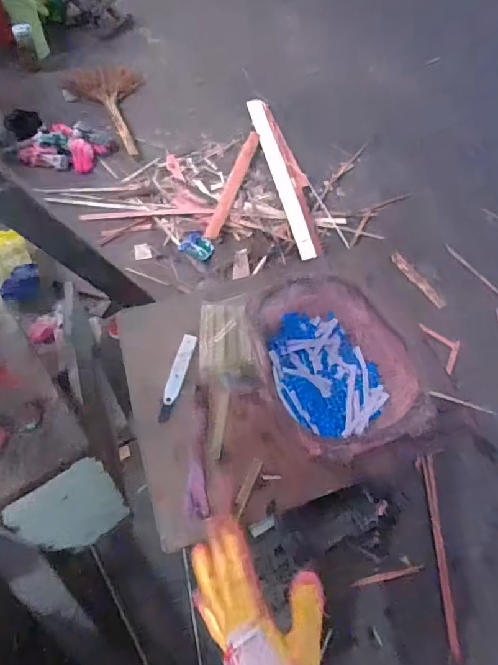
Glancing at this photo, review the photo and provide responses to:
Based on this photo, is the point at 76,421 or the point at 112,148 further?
the point at 112,148

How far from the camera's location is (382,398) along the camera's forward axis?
78.9 centimetres

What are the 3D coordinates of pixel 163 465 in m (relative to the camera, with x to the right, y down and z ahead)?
(-0.130, 0.202, 0.725)

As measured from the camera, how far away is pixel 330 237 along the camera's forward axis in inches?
83.48

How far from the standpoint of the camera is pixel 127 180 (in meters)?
2.19

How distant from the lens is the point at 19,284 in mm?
1723

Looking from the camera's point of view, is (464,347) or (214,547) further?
(464,347)

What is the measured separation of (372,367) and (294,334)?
14.7 centimetres

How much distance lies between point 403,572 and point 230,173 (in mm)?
1790

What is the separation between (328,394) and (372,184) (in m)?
1.77

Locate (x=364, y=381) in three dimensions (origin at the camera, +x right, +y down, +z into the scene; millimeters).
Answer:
(197, 83, 810)

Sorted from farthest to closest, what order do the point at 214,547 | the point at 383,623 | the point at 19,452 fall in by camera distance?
the point at 383,623, the point at 19,452, the point at 214,547

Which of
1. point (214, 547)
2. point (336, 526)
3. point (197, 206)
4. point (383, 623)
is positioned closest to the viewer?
point (214, 547)

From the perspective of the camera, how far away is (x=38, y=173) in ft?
7.21

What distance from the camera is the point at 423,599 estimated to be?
1.35 m

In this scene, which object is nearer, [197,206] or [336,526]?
[336,526]

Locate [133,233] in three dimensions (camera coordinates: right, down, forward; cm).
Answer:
(-48.7, -41.6, 201.5)

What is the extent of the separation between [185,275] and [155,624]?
1.21m

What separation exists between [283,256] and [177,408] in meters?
1.34

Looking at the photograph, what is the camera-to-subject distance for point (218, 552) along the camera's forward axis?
50.0cm

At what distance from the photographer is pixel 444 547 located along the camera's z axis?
4.722 ft

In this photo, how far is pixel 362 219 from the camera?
2.13 m

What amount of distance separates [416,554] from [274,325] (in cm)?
97.6
